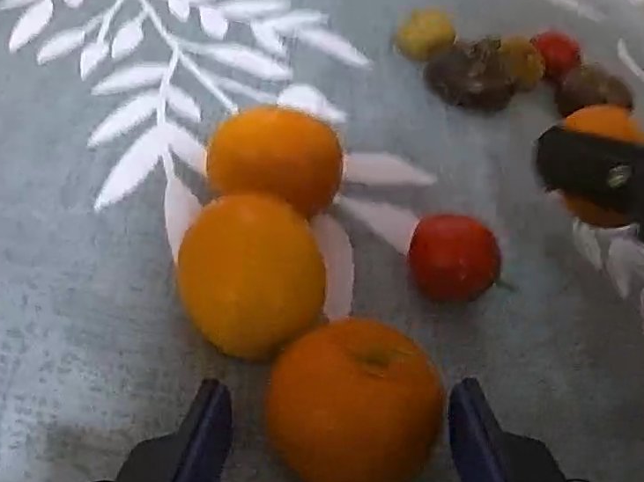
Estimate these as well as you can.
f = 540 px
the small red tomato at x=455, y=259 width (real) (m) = 0.028
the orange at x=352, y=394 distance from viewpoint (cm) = 10.3
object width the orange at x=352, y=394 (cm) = 3.7
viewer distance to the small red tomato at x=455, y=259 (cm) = 15.0
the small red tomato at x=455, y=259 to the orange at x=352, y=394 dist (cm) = 6.2
